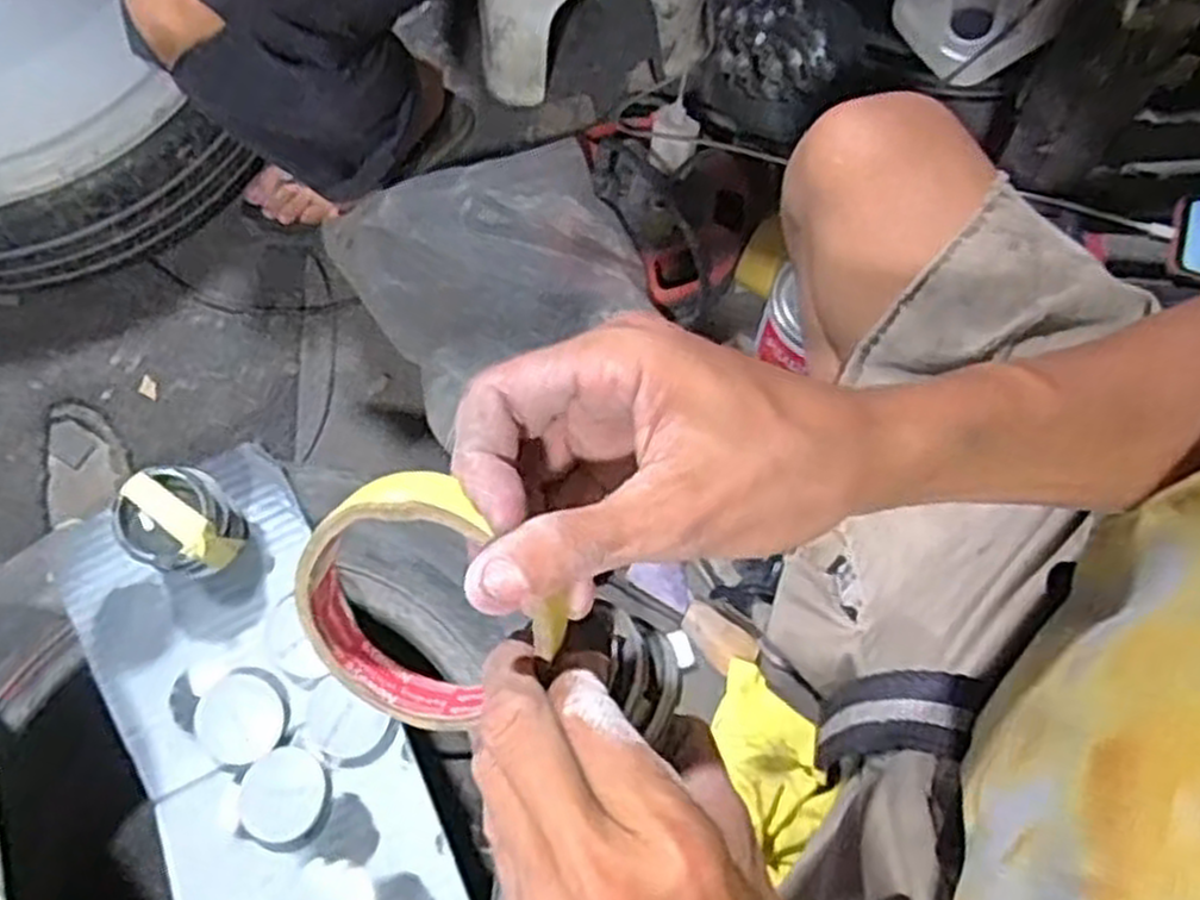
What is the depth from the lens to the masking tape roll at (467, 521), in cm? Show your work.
Opposite edges: (314, 529), (481, 711)
Actual span parallel to the image plane ≈ 8.0 cm
Span in pixels = √((481 − 314)² + (711 − 529)²) = 247 px
Focal length ≈ 940 px
Depth = focal length × actual span / span in pixels = 940 × 8.0 / 247 = 30.4 cm
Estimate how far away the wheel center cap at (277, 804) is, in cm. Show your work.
Opposite edges: (285, 746), (285, 849)
Actual span parallel to the image plane ≈ 6.9 cm
Span in pixels = 849 − 746 = 103 px
Depth = focal length × actual span / span in pixels = 940 × 6.9 / 103 = 63.0 cm
